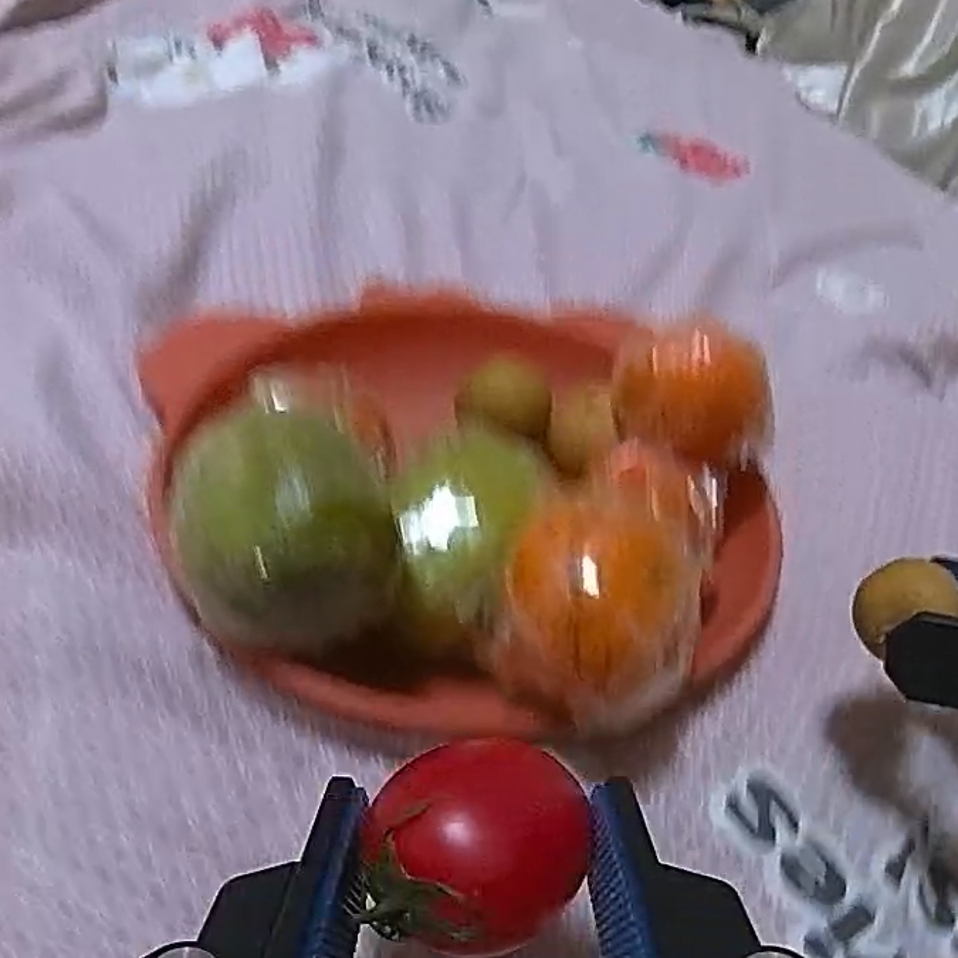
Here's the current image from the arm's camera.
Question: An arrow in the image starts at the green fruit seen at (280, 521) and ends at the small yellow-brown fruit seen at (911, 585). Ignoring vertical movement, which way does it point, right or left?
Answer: Right.

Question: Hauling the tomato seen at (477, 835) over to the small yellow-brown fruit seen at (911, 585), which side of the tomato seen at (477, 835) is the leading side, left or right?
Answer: Right.

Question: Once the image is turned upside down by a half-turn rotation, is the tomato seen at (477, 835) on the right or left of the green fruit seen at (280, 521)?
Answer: Left.

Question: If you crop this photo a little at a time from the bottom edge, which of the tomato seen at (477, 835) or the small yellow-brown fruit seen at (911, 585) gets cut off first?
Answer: The tomato.

